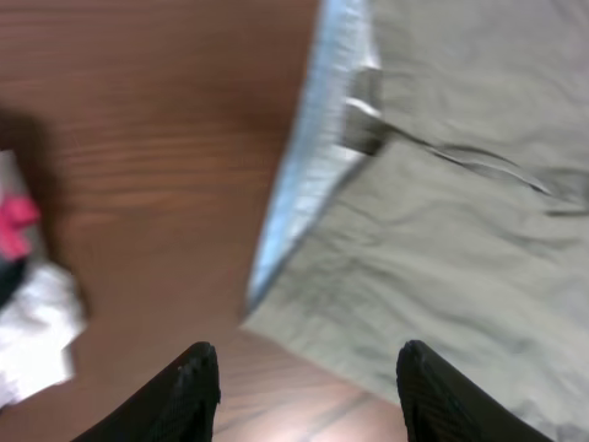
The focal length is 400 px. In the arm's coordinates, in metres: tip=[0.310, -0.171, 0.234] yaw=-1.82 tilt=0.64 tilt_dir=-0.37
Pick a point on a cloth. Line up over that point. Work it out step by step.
Cloth: at (501, 247)
Where the gripper would land: (280, 312)
Offset right in the picture ≈ 0.200 m
Offset up in the picture ≈ 0.059 m
Picture right, in the arm's axes = (cos(yaw), sin(yaw)) = (cos(-1.82), sin(-1.82)) = (-0.247, -0.969)
Picture up, in the arm's axes = (-sin(yaw), cos(yaw)) = (0.969, -0.247)
Move = offset right × picture right + offset up × picture up = 0.200 × (-0.247, -0.969) + 0.059 × (0.969, -0.247) = (0.008, -0.208) m
Goal = tip + move = (0.310, -0.171) + (0.008, -0.208) = (0.318, -0.379) m
Length of the move = √(0.008² + (-0.208)²) = 0.208 m
Already lined up (within 0.02 m)? 0.208 ≥ 0.02, so no
